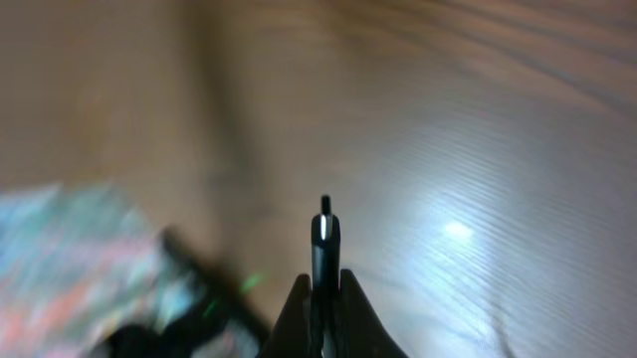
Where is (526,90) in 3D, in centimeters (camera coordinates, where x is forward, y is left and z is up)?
(18.8, -12.4, 5.1)

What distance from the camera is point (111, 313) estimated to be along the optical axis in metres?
1.060

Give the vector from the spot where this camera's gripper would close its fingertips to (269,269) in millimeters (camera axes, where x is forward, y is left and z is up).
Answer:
(324, 60, -85)

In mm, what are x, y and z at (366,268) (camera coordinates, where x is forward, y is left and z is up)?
(306, -49, -87)

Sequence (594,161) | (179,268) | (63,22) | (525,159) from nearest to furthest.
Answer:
(594,161), (525,159), (179,268), (63,22)

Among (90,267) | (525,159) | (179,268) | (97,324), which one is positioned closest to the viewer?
(525,159)

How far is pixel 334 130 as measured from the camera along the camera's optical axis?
289 millimetres

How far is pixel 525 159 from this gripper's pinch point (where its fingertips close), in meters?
0.171

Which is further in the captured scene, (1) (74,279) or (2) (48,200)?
(1) (74,279)

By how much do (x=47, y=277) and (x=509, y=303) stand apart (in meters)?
1.082

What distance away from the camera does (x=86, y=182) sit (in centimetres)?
83.4

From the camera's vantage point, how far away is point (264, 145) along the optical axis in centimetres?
36.0

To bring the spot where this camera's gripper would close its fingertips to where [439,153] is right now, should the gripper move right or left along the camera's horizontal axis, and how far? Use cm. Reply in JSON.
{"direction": "right", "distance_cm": 8.9}

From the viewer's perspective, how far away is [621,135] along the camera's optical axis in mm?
166

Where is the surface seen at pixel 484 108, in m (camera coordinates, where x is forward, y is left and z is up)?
(0.205, -0.108, 0.044)

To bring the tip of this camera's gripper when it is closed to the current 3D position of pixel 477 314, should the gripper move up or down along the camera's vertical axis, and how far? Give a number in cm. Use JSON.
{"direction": "down", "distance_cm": 6.9}

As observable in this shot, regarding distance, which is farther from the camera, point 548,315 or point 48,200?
point 48,200

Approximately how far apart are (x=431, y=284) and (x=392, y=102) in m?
0.150

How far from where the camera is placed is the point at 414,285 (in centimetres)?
27.4

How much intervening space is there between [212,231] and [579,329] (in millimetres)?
437

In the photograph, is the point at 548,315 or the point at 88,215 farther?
the point at 88,215

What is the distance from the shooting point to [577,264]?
192 millimetres

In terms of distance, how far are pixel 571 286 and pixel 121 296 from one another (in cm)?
122.3

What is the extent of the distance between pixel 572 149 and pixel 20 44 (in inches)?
36.24

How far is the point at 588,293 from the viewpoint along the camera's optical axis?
193 millimetres

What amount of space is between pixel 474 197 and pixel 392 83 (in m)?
0.101

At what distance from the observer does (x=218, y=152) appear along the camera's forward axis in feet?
1.393
